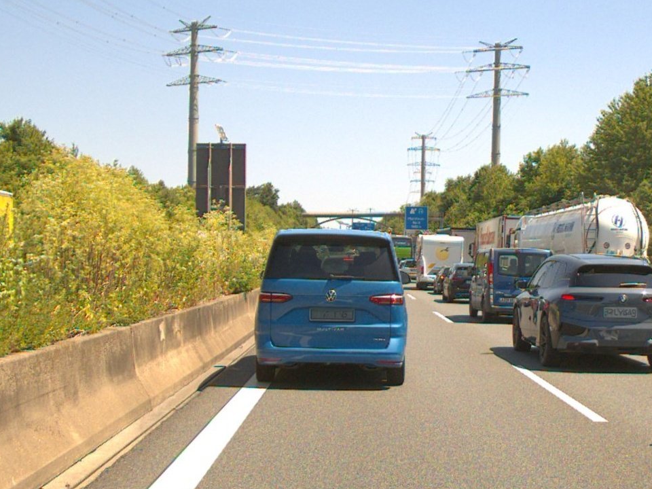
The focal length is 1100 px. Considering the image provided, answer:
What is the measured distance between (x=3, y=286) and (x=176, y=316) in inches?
188

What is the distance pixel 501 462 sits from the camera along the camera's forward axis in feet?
27.3

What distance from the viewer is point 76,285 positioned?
10.2 m

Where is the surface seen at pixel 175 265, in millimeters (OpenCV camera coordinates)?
(-1989, 271, 14731)

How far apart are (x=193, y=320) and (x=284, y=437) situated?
255 inches

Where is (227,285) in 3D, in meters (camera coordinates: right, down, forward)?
(-1.89, 0.75, 21.28)

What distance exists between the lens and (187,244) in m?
17.5

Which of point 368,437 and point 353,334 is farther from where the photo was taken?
point 353,334

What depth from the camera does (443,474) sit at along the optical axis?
7.86 metres

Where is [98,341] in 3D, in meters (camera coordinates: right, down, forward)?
(-2.06, 0.85, 10.11)

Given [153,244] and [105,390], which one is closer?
[105,390]

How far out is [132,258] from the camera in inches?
497

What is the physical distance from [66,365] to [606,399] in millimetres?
6371

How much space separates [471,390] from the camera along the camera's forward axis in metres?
13.2

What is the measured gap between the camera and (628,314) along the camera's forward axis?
15720 millimetres

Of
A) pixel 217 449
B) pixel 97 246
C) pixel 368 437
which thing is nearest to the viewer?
pixel 217 449

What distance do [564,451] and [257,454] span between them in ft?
8.21

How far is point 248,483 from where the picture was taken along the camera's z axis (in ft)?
24.9

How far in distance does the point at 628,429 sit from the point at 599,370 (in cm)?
571

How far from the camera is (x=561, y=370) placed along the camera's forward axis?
51.9ft

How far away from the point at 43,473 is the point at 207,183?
67.3 ft

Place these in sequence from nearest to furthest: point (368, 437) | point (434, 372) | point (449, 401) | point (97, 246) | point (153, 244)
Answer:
1. point (368, 437)
2. point (97, 246)
3. point (449, 401)
4. point (153, 244)
5. point (434, 372)

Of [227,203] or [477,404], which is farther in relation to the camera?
[227,203]
